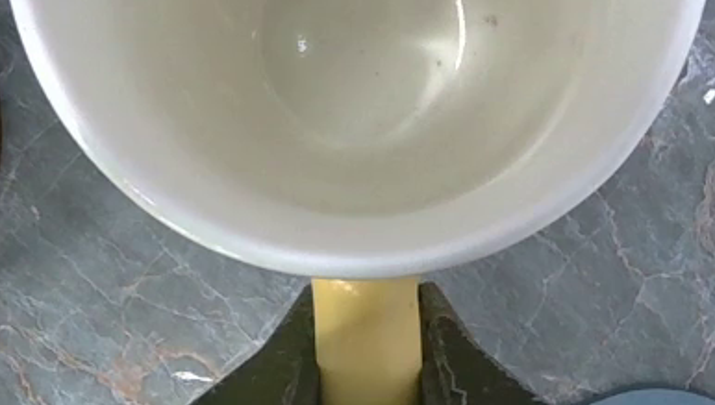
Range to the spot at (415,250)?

95 mm.

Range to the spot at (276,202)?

111 mm.

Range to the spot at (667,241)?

199 mm.

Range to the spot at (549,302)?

202 mm.

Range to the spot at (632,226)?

199 mm.

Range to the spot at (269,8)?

173 mm.

